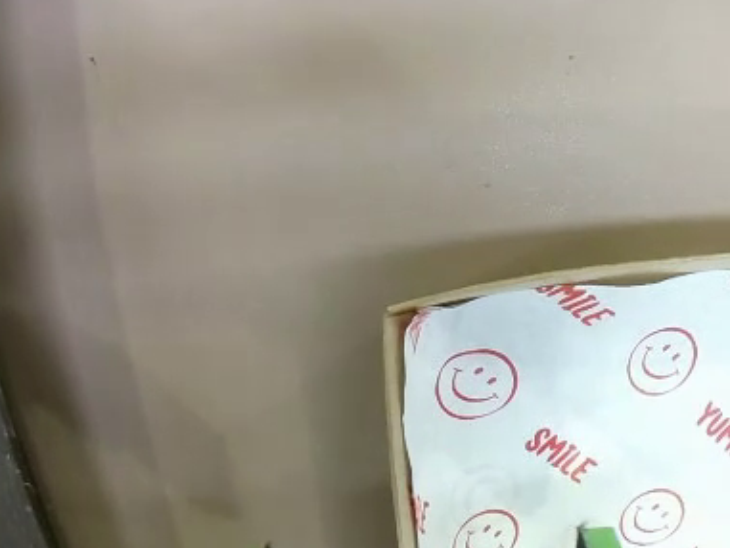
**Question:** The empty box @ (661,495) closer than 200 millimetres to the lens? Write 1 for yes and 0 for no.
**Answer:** 1

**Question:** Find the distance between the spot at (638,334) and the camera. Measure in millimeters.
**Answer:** 150

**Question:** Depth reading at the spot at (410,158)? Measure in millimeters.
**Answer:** 144

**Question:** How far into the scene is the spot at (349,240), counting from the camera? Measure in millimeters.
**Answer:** 149

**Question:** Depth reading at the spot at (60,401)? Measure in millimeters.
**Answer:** 159

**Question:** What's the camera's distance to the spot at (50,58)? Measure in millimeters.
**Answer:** 141

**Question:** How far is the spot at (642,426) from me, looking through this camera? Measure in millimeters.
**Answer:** 155

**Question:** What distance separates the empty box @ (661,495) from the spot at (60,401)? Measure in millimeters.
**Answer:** 154

